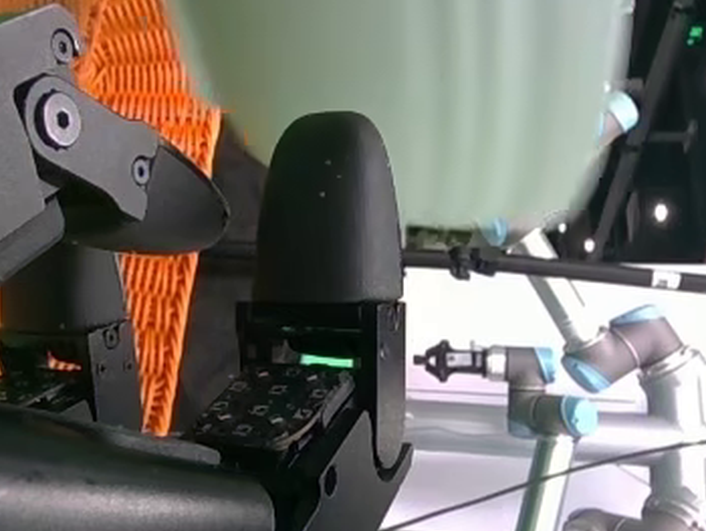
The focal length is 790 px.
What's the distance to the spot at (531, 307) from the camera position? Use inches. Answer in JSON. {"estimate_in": 83.2}
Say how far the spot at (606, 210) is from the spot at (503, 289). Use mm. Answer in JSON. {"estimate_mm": 3424}
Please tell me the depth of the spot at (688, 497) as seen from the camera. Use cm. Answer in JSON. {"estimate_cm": 158.7}
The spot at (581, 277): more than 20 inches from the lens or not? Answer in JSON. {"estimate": true}
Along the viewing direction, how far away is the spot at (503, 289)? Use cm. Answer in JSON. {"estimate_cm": 215.2}
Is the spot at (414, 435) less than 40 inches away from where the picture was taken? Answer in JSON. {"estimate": false}
